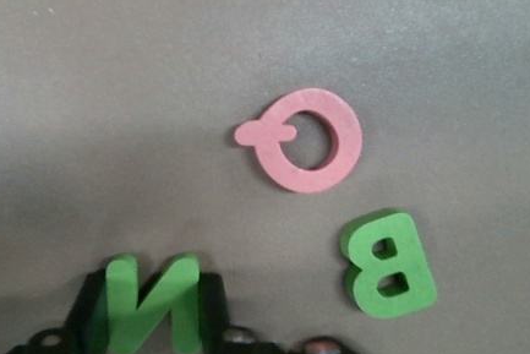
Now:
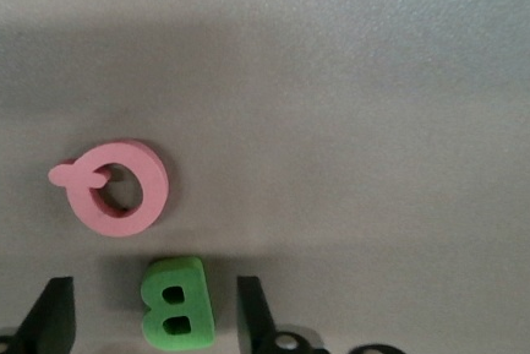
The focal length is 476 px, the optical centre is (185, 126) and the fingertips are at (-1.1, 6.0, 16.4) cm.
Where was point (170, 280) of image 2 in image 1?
[379, 232]
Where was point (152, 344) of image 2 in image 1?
[367, 313]
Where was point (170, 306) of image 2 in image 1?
[383, 263]
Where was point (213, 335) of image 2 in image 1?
[434, 290]
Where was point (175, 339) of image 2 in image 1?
[394, 302]
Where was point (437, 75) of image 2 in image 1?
out of view
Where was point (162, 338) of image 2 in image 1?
[378, 303]
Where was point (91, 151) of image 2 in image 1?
[278, 101]
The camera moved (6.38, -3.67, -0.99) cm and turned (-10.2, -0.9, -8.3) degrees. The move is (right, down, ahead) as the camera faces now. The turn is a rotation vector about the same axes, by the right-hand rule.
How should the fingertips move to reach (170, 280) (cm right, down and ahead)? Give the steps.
Same point in image 1: (379, 232)
Lens distortion: small
With the camera's turn undone = (379, 232) rotated by (10.2, 0.9, 8.3) degrees = (371, 173)
Disparity in x = 371 - 170 = 201 px
Pixels from centre = 371 - 185 = 186 px
Depth = (focal length · move right - pixels from centre · move ahead) / disparity = (476 · 6.38 - 186 · (-0.99)) / 201 = (3036.88 - (-184.14)) / 201 = 3221.02 / 201 = 16.0 cm
Right of the camera = (x - centre x) · depth / focal length = (170 - 185) · 16.0 / 476 = -0.5 cm
Down from the camera = (y - centre y) · depth / focal length = (280 - 126) · 16.0 / 476 = 5.2 cm
From the fingertips = (right, down, depth) - fingertips = (-0.5, 5.2, 16.0) - (-1.1, 6.0, 16.4) = (0.6, -0.8, -0.4) cm
Would closing now pinch that exact spot? yes
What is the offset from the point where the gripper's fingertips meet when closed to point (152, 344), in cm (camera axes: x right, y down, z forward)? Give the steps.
Same point in image 1: (367, 313)
Lens distortion: small
With the camera's turn undone = (367, 313) rotated by (10.2, 0.9, 8.3) degrees = (344, 245)
Disparity in x = 344 - 152 = 192 px
Pixels from centre = 344 - 185 = 159 px
Depth = (focal length · move right - pixels from centre · move ahead) / disparity = (476 · 6.38 - 159 · (-0.99)) / 192 = (3036.88 - (-157.41)) / 192 = 3194.29 / 192 = 16.6 cm
Right of the camera = (x - centre x) · depth / focal length = (152 - 185) · 16.6 / 476 = -1.2 cm
Down from the camera = (y - centre y) · depth / focal length = (344 - 126) · 16.6 / 476 = 7.6 cm
From the fingertips = (right, down, depth) - fingertips = (-1.2, 7.6, 16.6) - (-1.1, 6.0, 16.4) = (-0.1, 1.6, 0.2) cm
Would closing now pinch that exact spot? maybe
